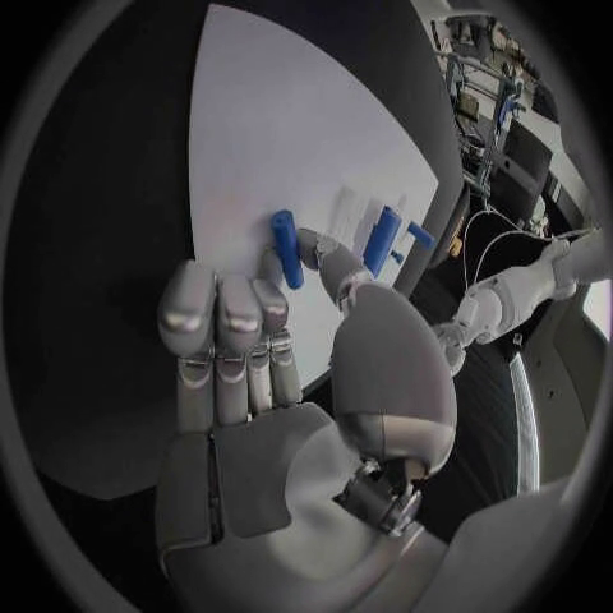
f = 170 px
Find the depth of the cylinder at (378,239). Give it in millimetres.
About 152 mm.
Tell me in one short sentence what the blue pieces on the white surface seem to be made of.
They seem to be made of plastic.
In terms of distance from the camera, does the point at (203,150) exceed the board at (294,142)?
No.
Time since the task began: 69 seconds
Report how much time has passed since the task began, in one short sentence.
69 seconds have passed since the task began.
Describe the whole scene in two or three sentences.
A grey robotic hand reaches over a white surface with a curved edge, with a blue cylindrical piece at its fingertips. More blue pieces lie on the surface nearby. Another pale robotic arm and a cluttered area with equipment and cables are visible on the right.
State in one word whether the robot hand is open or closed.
Closed
